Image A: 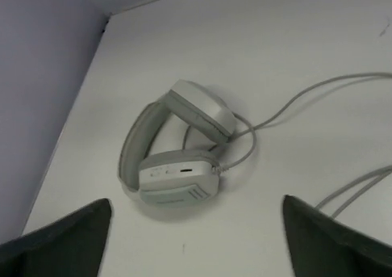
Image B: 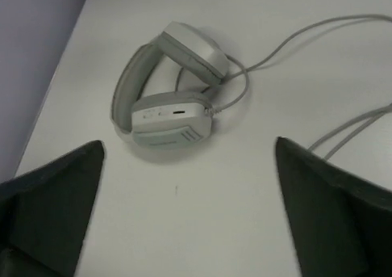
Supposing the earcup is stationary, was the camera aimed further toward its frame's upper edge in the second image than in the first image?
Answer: No.
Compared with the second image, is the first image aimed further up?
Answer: Yes.
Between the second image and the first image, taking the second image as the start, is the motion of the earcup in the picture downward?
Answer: Yes.
